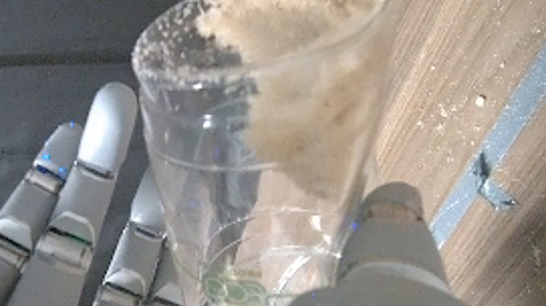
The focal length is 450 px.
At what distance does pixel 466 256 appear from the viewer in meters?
0.40

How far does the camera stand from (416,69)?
44.2 centimetres

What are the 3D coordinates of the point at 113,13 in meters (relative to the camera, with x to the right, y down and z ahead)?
(-0.163, -0.132, 0.465)

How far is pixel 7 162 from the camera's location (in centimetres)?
47.2

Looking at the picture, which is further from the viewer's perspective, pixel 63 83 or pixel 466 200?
pixel 63 83

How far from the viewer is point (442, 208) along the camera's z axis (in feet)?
1.37

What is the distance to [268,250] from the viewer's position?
110 millimetres

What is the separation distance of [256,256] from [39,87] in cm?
43.5

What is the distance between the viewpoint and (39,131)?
477 millimetres

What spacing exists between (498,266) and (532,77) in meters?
0.12

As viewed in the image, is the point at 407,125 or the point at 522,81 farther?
the point at 407,125

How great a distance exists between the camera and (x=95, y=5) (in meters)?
0.45

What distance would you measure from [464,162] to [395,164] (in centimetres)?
6.8

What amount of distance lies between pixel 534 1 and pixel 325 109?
1.006 feet

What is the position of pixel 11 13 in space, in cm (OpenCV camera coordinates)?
(-25.1, -12.8, 41.5)

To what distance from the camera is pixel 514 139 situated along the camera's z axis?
370mm

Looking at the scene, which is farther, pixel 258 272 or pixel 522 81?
pixel 522 81
